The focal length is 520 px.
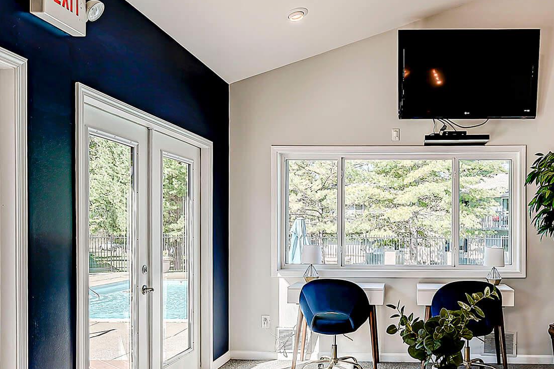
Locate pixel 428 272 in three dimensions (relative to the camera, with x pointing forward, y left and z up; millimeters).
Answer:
(4685, -1431, -827)

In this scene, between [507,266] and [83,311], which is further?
[507,266]

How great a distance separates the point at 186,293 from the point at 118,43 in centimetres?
195

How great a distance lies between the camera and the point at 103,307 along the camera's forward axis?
3246mm

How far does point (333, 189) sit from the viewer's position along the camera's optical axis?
5.04 m

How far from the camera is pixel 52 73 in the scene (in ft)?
9.45

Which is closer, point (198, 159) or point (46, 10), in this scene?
point (46, 10)

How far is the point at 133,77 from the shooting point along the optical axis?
3619mm

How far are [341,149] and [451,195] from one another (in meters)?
1.14

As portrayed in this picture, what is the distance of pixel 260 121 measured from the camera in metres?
5.19

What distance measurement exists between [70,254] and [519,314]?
12.1ft

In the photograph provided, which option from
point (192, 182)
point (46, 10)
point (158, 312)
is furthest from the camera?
point (192, 182)

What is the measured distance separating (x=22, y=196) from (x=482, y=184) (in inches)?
146

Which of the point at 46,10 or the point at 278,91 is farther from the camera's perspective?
the point at 278,91

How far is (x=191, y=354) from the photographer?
4381 millimetres

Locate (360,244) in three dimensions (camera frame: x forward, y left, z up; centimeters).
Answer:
(493, -82, -59)

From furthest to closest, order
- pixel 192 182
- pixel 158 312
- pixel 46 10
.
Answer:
pixel 192 182 > pixel 158 312 > pixel 46 10

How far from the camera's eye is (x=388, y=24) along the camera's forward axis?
481 cm

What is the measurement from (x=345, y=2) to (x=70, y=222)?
2.49 metres

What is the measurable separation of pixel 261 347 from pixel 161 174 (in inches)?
79.7

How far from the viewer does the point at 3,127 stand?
8.58 feet

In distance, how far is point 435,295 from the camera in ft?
13.1

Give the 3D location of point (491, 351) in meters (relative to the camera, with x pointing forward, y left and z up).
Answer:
(4.39, -1.97, -1.54)
